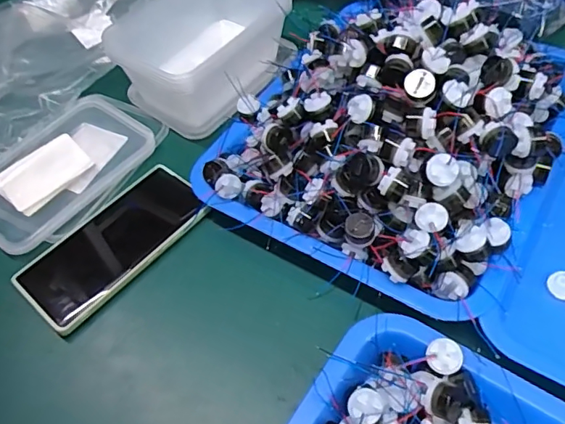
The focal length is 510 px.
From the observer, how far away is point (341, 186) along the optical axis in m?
0.376

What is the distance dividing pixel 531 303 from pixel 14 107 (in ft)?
1.637

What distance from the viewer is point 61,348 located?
0.371 metres

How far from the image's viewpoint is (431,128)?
1.143 feet

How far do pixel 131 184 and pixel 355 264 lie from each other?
220 millimetres

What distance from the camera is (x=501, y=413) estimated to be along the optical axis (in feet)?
1.021

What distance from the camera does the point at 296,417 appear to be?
313 mm

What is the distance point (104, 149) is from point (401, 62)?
284mm

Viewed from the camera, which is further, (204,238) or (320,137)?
(204,238)

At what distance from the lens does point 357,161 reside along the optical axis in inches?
14.18

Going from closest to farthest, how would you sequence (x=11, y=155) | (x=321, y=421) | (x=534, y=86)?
(x=321, y=421) → (x=534, y=86) → (x=11, y=155)

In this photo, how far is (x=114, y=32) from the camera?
0.479 metres

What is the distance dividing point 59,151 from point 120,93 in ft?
0.326

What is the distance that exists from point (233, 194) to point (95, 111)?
0.211 metres

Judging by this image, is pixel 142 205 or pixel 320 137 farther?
pixel 142 205

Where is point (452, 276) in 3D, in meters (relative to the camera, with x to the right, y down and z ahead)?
(0.117, 0.044, 0.353)

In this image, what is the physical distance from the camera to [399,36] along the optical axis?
38.4cm

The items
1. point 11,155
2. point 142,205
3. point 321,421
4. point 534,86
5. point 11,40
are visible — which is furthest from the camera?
point 142,205

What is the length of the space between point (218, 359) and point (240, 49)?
0.271 meters

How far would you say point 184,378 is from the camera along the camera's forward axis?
0.363 metres

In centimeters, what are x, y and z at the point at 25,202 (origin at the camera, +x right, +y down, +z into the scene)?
(-22.9, -0.9, 44.4)

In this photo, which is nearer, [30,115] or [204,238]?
[204,238]

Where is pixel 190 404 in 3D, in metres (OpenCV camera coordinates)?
(-0.064, 0.134, 0.352)
